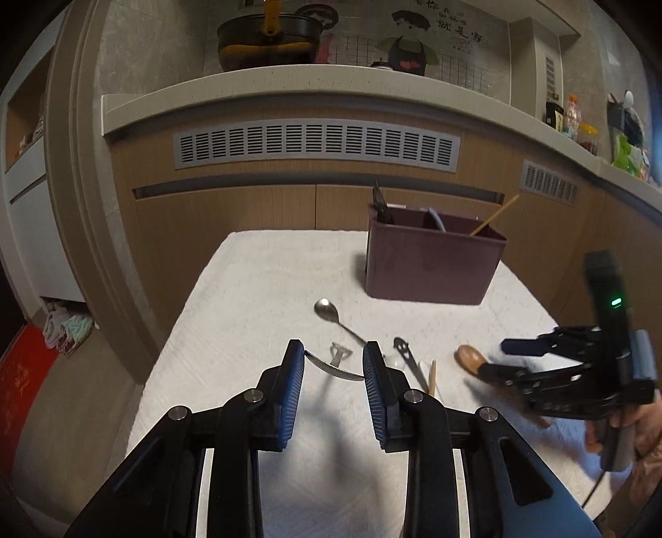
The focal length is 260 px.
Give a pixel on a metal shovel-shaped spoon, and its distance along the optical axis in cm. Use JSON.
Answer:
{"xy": [333, 366], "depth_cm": 24.1}

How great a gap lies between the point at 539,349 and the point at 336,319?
9.16 inches

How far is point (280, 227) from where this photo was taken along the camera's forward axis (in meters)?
0.522

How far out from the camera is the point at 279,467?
0.153 meters

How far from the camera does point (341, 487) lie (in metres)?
0.142

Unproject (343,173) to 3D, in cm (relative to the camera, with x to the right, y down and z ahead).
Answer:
(2.3, -21.0, 47.2)

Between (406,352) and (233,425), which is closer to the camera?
(233,425)

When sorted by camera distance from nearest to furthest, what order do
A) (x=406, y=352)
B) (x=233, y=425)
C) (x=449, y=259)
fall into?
(x=233, y=425), (x=406, y=352), (x=449, y=259)

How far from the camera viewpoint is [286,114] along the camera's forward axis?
394mm

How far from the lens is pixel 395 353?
10.09 inches

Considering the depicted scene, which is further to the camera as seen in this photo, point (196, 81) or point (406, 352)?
point (196, 81)

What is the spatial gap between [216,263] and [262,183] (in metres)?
0.200

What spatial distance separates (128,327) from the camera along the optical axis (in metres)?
0.517

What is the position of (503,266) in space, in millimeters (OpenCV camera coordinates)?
(348, -28, 432)

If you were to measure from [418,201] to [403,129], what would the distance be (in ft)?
0.510

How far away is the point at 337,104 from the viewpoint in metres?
0.389

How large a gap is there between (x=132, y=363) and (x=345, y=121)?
2.949 ft

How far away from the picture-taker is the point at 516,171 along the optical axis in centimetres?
44.8
